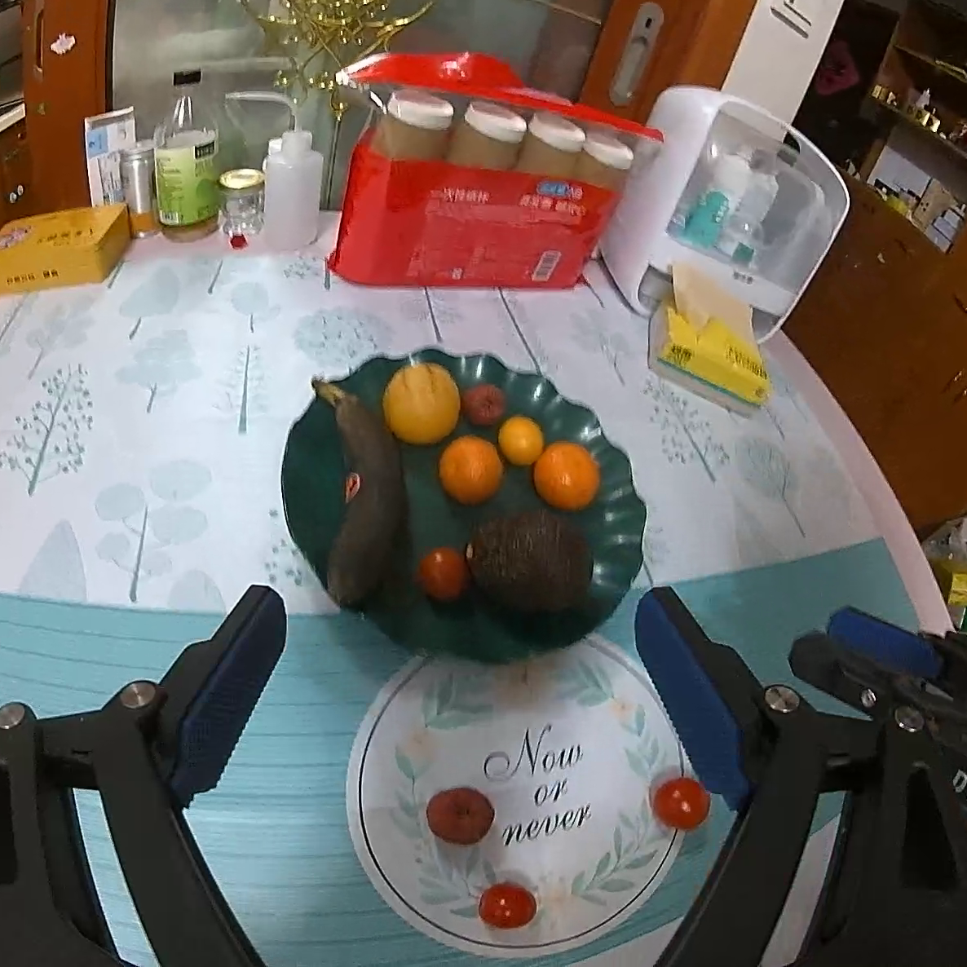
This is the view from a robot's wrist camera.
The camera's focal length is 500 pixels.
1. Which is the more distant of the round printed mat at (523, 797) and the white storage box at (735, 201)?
The white storage box.
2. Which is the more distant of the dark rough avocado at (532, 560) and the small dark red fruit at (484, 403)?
The small dark red fruit.
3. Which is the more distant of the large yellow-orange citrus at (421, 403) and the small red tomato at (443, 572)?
The large yellow-orange citrus.
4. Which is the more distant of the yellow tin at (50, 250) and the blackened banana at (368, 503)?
The yellow tin.
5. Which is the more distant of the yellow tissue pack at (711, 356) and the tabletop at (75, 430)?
The yellow tissue pack.
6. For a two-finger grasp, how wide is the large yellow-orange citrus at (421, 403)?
It's about 5.1 centimetres across.
